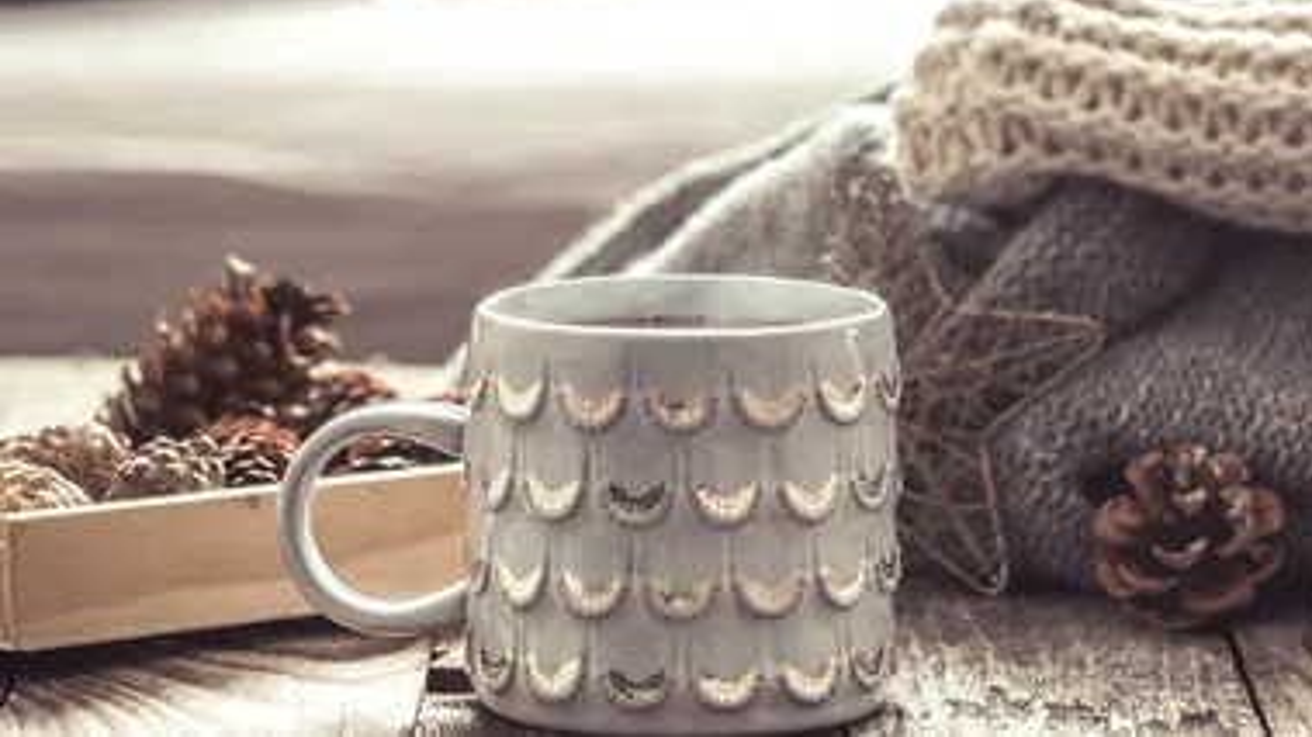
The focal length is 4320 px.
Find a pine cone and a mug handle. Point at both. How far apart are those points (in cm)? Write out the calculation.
Pine cone: pixel (230, 358), depth ≈ 113.3 cm
Mug handle: pixel (306, 541), depth ≈ 97.7 cm
Gap across the image ≈ 5.6 cm
Depth gap = 113.3 - 97.7 = 15.6 cm
Total distance = sqrt(gap across the image^2 + depth gap^2) = sqrt(5.6^2 + 15.6^2) = 16.6 cm
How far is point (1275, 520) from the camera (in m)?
1.07
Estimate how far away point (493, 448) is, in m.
0.96
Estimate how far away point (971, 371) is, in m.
1.10
